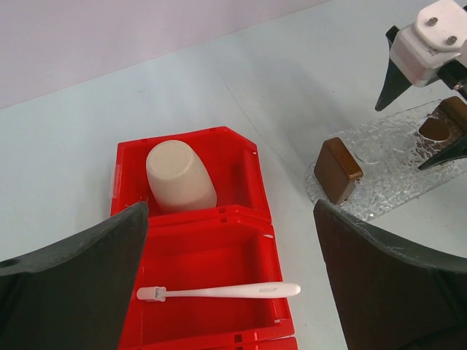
Input: For the next grasp on the tan cup located at column 179, row 175, shift left or shift right?
A. right B. left
Output: B
Input: Figure out whether the red bin located at column 188, row 143 lies left or right of the hand.
A. left B. right
Output: A
Input: How far ahead, along the approach direction, is the red bin located at column 188, row 143 from the gripper fingers?
A. 43.9cm B. 29.6cm C. 65.2cm D. 20.0cm
Output: D
Input: What about the tray located at column 393, row 168, within 20cm of the jaw tips?
A. Yes B. No
Output: B
